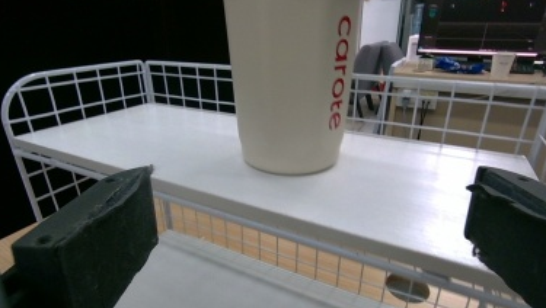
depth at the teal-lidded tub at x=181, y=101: teal-lidded tub not visible
